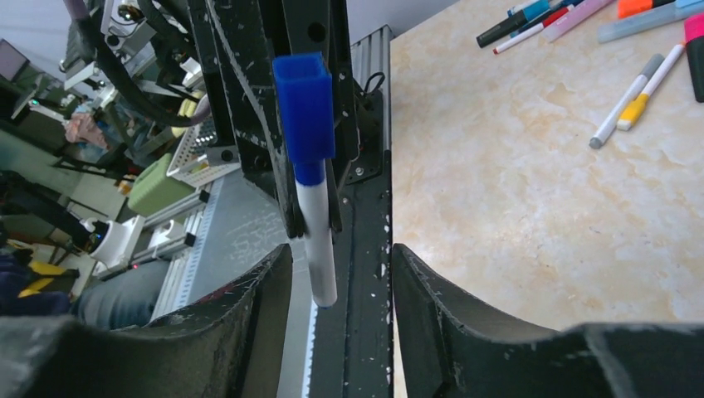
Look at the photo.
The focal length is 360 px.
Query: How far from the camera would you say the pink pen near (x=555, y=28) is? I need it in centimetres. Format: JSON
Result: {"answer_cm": 48.1}
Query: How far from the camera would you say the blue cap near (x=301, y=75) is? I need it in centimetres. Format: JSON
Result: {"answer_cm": 7.8}
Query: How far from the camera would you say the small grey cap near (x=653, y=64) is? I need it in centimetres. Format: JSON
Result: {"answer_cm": 38.5}
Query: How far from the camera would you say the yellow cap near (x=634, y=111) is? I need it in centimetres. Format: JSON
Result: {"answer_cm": 36.9}
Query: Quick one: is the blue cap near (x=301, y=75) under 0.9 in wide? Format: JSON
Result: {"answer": true}
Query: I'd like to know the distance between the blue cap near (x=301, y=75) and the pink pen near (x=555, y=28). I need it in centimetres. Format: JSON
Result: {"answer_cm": 53.7}
